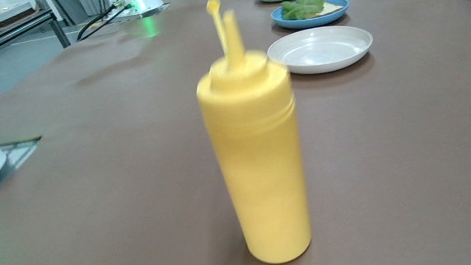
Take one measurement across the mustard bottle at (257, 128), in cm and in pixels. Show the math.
Real size: about 5.9 cm
Edge pixels: (210, 138), (297, 120)
Apparent size = sqrt((297 - 210)^2 + (138 - 120)^2) = 89 px
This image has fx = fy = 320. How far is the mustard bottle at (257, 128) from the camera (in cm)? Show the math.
Depth = focal length * real size / apparent size = 320 * 5.9 / 89 = 21.2 cm
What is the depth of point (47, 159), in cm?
50.4
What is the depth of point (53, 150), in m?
0.522
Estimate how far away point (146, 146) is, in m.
0.477
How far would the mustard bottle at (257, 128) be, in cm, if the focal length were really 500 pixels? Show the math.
Depth = focal length * real size / apparent size = 500 * 5.9 / 89 = 33.1 cm
